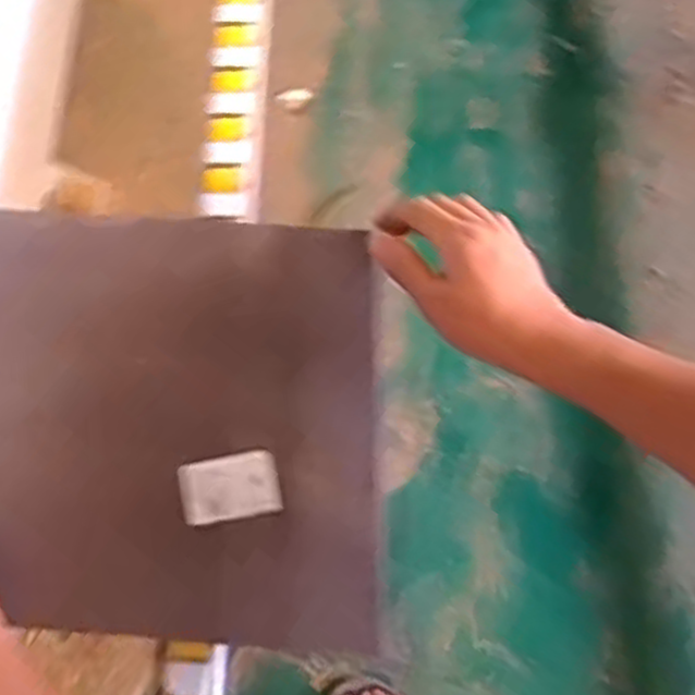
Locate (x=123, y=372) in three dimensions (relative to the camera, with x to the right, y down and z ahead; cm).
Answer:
(-16.7, 1.8, 63.2)

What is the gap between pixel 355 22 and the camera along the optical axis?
5.777 ft

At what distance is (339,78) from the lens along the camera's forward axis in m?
1.769

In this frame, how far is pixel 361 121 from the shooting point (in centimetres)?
169.0

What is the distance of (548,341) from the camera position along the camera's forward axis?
0.556 metres

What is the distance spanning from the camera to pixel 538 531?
1.573 meters

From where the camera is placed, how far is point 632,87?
1.840 metres

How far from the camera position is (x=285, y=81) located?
1755mm

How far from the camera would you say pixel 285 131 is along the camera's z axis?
1.645m

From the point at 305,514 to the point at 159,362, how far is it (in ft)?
0.496

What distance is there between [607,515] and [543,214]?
558 mm

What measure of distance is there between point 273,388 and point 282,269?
9.1 centimetres

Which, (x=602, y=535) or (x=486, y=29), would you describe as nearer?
(x=602, y=535)

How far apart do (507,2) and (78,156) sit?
958 millimetres

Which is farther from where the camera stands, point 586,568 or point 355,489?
point 586,568

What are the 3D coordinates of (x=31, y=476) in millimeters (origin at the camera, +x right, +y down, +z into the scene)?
(-223, 91, 599)

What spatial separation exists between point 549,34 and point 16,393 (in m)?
1.538

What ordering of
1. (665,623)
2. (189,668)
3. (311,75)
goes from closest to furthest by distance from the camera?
(189,668), (665,623), (311,75)

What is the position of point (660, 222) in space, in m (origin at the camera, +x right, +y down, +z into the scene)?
(0.588, -0.246, 1.735)

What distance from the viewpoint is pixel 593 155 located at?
176.0cm

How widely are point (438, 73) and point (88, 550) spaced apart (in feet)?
4.635

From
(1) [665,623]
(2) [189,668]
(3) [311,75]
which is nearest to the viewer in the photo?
(2) [189,668]

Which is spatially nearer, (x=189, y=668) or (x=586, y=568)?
(x=189, y=668)
